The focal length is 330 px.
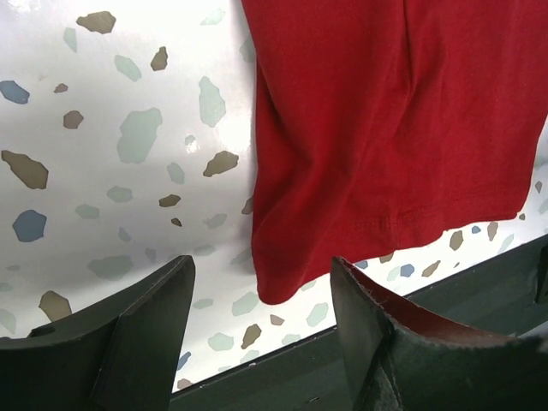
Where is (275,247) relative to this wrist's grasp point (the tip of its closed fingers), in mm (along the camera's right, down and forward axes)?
(6, -4, 30)

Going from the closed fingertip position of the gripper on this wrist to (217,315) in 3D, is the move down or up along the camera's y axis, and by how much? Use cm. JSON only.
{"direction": "down", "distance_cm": 4.1}

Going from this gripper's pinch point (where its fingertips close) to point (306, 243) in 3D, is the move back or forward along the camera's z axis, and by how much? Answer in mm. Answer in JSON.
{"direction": "forward", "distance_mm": 27}

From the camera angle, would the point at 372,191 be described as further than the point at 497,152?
No

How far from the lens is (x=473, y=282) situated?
29.4 centimetres

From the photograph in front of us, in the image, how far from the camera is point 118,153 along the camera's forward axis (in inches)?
5.87

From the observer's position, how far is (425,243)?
8.43 inches

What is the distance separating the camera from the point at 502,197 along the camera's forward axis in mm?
251

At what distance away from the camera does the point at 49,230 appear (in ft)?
0.493

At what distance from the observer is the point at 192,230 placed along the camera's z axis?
0.581ft

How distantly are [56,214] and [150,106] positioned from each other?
0.065 metres

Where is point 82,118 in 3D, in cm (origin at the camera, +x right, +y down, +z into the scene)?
(-8.3, -3.8, 13.9)

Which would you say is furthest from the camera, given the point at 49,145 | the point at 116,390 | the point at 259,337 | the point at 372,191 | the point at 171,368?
the point at 259,337

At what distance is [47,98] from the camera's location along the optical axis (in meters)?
0.132

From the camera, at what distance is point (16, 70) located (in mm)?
125

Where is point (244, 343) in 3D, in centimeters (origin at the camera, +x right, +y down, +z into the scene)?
(-2.3, 9.0, 22.2)

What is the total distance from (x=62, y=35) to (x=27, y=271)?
10.5cm

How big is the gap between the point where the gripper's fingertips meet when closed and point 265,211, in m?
0.040

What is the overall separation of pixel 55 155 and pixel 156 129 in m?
0.043

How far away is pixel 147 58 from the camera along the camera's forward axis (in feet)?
0.457

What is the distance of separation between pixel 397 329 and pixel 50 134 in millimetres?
148

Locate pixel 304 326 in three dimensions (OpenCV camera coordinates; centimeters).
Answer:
(1.8, 8.4, 23.8)

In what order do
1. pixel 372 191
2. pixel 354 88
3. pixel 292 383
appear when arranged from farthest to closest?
pixel 292 383 → pixel 372 191 → pixel 354 88

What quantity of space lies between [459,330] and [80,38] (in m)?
0.159

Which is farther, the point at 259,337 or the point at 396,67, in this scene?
the point at 259,337

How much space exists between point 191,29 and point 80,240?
10.9cm

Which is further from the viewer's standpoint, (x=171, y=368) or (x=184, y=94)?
(x=184, y=94)
